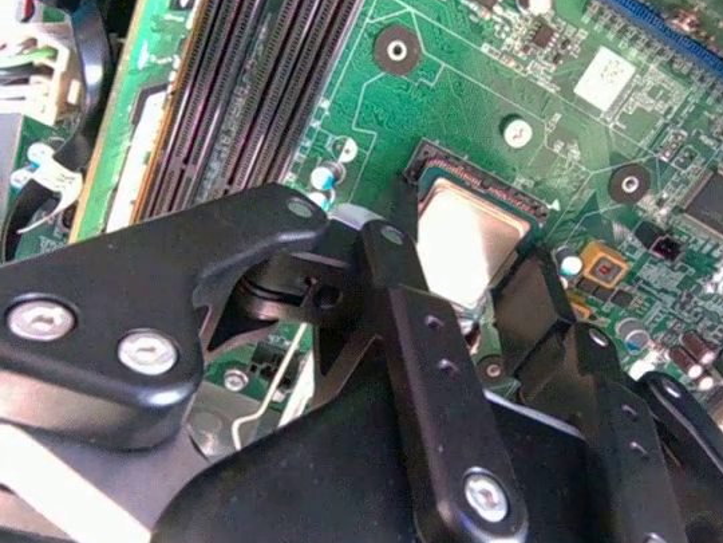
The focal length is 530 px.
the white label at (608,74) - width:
1.1 centimeters
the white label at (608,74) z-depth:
14.0 centimeters
